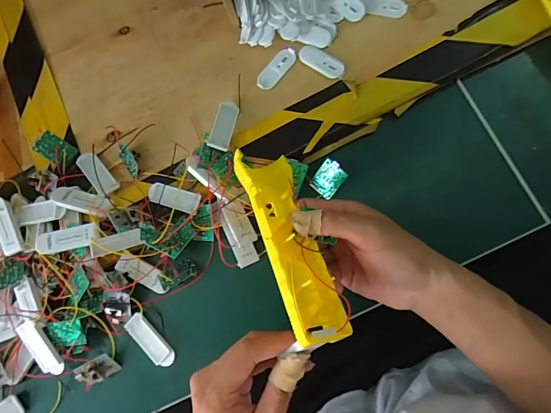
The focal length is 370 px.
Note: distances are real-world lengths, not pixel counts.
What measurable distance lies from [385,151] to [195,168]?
0.609 feet

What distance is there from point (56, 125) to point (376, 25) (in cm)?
34.9

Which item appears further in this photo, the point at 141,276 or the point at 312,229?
the point at 141,276

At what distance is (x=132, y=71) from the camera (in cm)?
40.5

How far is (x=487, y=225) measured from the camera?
34.3cm

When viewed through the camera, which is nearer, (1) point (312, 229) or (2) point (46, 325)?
(1) point (312, 229)

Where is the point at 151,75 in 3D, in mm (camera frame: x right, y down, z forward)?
(-134, -141, 402)

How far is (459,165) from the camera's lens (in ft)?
1.157

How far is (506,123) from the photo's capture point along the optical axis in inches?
14.00

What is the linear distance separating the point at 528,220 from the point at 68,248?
1.404 ft

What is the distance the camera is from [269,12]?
14.49 inches

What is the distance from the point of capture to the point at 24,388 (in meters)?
0.374

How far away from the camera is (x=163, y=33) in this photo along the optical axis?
1.343 ft

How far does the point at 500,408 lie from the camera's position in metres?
0.375

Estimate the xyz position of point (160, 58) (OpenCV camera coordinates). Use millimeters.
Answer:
(-124, -160, 404)

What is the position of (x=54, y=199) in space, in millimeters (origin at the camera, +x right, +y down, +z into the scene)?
(-217, -7, 367)

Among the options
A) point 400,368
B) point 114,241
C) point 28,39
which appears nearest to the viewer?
point 114,241

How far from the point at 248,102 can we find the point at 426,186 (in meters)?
0.193

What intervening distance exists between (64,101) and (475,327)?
454mm

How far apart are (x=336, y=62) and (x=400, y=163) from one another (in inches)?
4.65

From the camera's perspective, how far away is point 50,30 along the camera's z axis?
1.388 ft

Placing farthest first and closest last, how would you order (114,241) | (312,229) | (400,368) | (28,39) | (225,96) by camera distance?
(400,368), (28,39), (225,96), (114,241), (312,229)
